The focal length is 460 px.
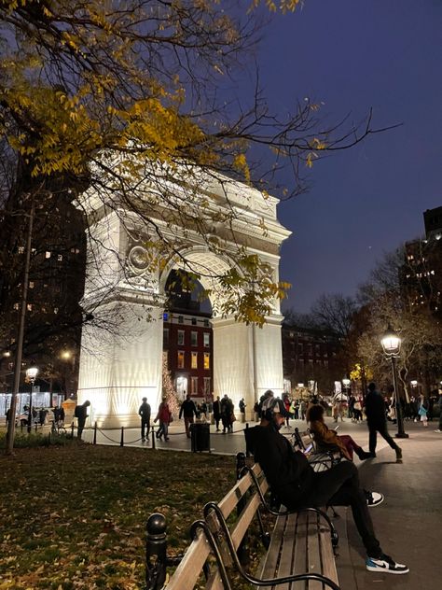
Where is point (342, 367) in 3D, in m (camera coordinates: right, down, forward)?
(14.67, 8.71, 54.88)

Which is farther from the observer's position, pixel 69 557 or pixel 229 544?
pixel 69 557

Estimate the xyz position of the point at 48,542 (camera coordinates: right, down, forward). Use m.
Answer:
(-1.93, 2.76, 5.07)

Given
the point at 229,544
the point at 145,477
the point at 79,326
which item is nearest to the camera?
the point at 229,544

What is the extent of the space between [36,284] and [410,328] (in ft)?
73.2

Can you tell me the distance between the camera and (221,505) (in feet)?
10.4

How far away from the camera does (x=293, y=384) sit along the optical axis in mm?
69438

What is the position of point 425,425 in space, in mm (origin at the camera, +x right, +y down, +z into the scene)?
(10124, 6434, 22516)

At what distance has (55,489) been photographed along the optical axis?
8.06 metres

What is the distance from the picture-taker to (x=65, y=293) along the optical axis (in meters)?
18.6

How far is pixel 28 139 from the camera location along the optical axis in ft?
26.8

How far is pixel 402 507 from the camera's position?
6.36m

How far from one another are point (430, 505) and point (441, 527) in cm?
118

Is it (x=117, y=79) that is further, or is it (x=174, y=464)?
(x=174, y=464)

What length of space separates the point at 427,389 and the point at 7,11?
37.0 m

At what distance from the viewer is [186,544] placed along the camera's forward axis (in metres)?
5.10

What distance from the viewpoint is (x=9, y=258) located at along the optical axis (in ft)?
41.7

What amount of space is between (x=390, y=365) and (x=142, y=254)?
800 inches

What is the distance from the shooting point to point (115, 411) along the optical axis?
23.5 meters

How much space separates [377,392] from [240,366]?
68.8 feet

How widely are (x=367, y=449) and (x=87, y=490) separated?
327 inches

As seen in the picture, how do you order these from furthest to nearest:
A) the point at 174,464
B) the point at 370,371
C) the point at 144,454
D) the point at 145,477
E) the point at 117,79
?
the point at 370,371
the point at 144,454
the point at 174,464
the point at 145,477
the point at 117,79

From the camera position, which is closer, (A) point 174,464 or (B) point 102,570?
(B) point 102,570
